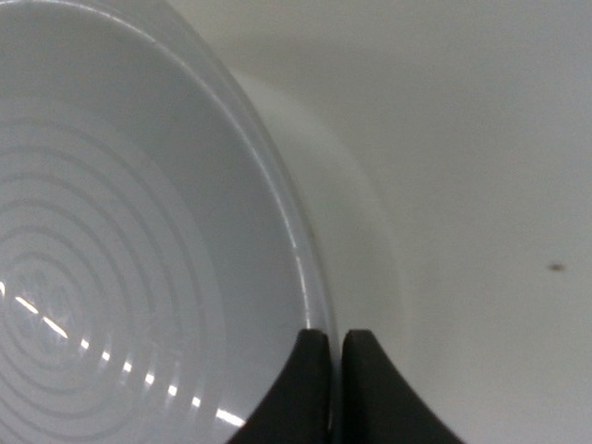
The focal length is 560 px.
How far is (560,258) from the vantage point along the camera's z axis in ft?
0.588

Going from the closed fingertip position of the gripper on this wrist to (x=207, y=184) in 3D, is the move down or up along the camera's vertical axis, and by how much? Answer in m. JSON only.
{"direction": "up", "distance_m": 0.042}

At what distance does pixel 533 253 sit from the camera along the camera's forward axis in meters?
0.182

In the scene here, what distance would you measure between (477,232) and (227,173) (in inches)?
3.78

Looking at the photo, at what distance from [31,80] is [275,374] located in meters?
0.097

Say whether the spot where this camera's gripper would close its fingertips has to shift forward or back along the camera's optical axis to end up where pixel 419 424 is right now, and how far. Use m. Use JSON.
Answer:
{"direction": "back", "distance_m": 0.039}

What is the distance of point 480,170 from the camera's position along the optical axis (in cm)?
18.7

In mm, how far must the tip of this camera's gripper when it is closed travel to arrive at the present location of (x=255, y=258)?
33

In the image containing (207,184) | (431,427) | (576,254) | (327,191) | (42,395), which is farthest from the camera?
(327,191)

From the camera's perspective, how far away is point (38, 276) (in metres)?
0.152

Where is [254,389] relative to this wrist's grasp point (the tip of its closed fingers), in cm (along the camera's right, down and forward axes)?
(-1.8, 0.9, 2.0)

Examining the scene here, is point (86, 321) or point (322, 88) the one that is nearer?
point (86, 321)

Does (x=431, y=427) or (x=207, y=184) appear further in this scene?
(x=207, y=184)

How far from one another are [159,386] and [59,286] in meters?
0.038

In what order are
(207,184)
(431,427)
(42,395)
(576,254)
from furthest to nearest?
(576,254), (42,395), (207,184), (431,427)

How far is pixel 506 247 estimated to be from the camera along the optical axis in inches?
7.28

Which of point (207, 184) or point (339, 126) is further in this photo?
point (339, 126)

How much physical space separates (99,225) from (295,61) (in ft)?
0.338

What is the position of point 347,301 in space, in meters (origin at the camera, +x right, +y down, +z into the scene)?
(0.019, 0.029, 0.201)

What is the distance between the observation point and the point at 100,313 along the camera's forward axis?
148 millimetres

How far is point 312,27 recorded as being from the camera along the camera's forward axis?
0.679 feet

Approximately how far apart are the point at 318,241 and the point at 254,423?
5.09 inches

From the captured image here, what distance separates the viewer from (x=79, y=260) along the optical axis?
147 millimetres

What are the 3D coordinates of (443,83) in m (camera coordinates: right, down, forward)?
(0.050, -0.047, 0.191)

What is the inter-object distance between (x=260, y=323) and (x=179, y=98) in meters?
0.058

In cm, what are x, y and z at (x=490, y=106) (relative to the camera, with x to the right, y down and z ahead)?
(6.4, -3.8, 18.6)

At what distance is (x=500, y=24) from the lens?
7.25 inches
